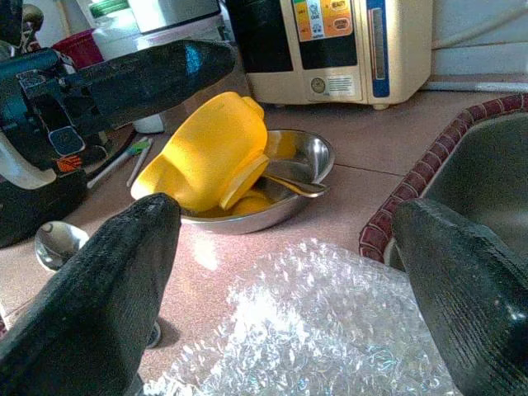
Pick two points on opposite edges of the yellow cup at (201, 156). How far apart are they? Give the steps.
Physical size ~ 7.4 cm
Edges: (174, 133), (246, 194)
Apparent size = sqrt((246 - 174)**2 + (194 - 133)**2) = 94 px
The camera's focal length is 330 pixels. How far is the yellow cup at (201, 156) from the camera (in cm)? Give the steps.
Depth = focal length * physical size / apparent size = 330 * 7.4 / 94 = 26.0 cm
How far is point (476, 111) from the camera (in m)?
0.35
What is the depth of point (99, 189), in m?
0.41
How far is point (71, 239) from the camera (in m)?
0.30
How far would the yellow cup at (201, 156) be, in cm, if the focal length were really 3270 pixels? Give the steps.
Depth = focal length * physical size / apparent size = 3270 * 7.4 / 94 = 257.4 cm
